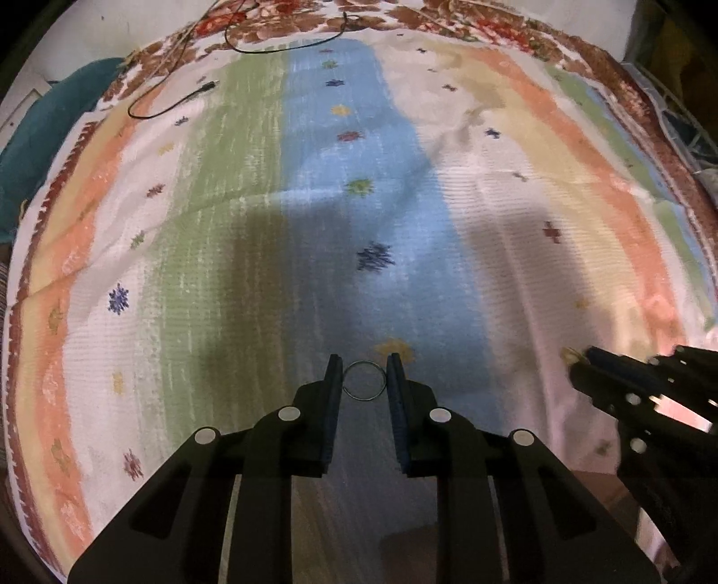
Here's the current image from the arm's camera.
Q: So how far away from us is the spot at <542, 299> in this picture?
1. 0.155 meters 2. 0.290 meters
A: 1. 0.155 meters
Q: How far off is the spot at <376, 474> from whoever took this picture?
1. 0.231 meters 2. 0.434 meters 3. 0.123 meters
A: 3. 0.123 meters
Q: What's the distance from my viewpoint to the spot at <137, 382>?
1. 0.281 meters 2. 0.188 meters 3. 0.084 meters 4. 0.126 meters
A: 4. 0.126 meters
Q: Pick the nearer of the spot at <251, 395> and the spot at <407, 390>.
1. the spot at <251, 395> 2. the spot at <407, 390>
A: 2. the spot at <407, 390>
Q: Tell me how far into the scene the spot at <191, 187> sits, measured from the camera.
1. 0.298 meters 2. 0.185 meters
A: 2. 0.185 meters
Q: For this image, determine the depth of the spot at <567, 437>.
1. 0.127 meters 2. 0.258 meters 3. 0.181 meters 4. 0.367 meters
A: 1. 0.127 meters
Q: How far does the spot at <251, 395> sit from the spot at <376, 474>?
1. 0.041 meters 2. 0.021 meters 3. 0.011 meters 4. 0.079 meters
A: 4. 0.079 meters
